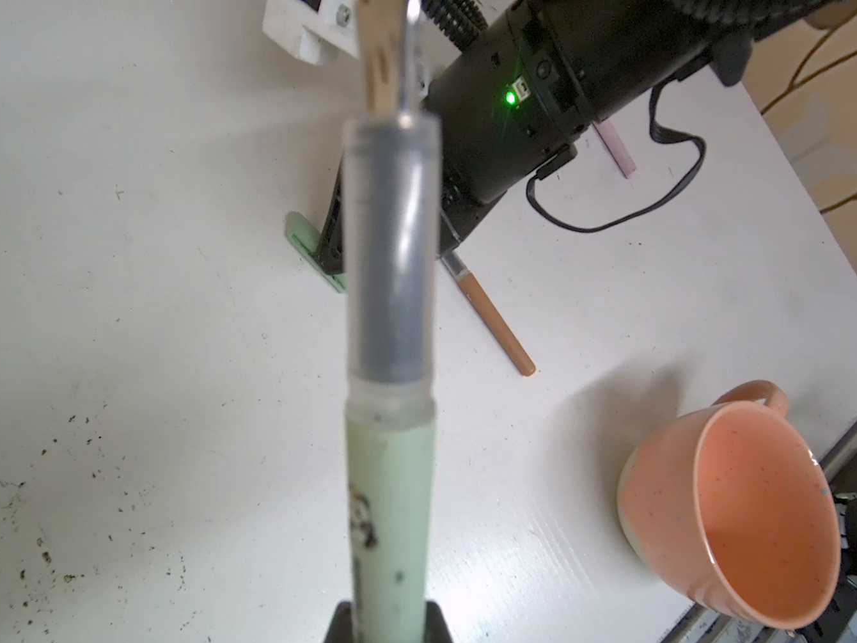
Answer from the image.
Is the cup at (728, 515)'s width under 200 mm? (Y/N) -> Y.
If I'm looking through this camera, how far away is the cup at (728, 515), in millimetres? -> 305
